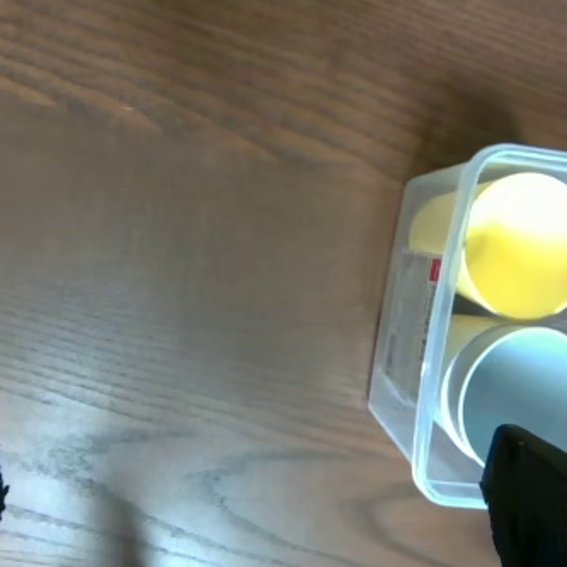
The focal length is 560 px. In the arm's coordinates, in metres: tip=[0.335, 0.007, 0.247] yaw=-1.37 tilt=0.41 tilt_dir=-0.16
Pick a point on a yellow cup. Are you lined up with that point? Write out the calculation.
Yellow cup: pixel (528, 251)
Spot straight below the gripper: (166, 284)
Offset right in the picture ≈ 0.201 m
Offset up in the picture ≈ 0.025 m
Picture right, in the arm's axes = (cos(yaw), sin(yaw)) = (cos(-1.37), sin(-1.37)) = (0.199, -0.980)
Picture up, in the arm's axes = (-sin(yaw), cos(yaw)) = (0.980, 0.199)
Move = offset right * picture right + offset up * picture up = 0.201 * (0.199, -0.980) + 0.025 * (0.980, 0.199) = (0.064, -0.192) m
New position = tip + move = (0.335, 0.007) + (0.064, -0.192) = (0.399, -0.185) m
Length of the move = sqrt(0.064^2 + (-0.192)^2) = 0.202 m
Lined up (within 0.02 m)? 0.202 >= 0.02, so no
